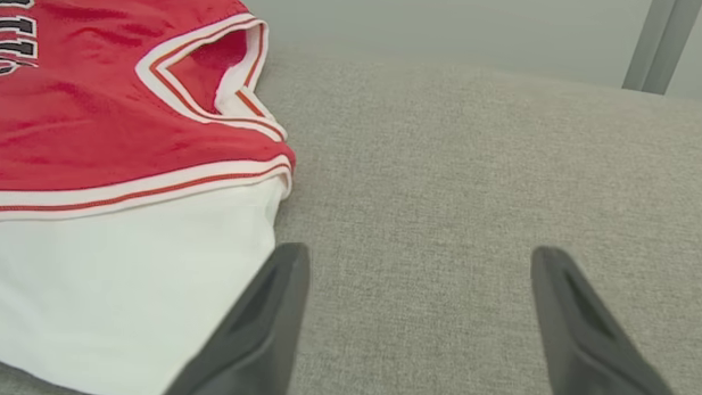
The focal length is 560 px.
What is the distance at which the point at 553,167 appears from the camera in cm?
32.8

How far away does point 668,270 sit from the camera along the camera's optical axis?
25.8cm

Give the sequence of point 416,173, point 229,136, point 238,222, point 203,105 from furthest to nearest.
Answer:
1. point 203,105
2. point 416,173
3. point 229,136
4. point 238,222

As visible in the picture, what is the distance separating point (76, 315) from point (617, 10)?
2.504 feet

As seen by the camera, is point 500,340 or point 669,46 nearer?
point 500,340

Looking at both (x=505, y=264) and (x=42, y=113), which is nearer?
(x=505, y=264)

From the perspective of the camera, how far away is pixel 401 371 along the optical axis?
211 millimetres

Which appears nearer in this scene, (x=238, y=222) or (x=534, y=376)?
(x=534, y=376)

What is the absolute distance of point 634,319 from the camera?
0.233 meters

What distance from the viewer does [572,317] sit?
0.081 meters

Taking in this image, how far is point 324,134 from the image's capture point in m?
0.347

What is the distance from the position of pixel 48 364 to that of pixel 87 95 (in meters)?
0.144

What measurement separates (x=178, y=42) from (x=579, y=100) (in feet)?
0.996

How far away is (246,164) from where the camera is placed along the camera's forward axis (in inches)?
10.94

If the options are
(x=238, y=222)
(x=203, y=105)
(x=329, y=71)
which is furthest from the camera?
(x=329, y=71)

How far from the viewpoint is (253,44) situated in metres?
0.431

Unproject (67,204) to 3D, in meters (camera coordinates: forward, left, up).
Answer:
(0.260, 0.127, -0.003)

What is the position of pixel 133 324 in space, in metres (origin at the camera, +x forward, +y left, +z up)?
(0.219, 0.084, -0.049)

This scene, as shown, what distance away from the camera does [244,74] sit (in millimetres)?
404

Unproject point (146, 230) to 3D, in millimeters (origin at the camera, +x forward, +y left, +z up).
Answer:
(258, 91, -15)

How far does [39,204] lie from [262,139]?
0.342 ft

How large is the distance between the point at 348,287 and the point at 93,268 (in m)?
0.107

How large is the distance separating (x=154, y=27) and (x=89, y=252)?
207 millimetres
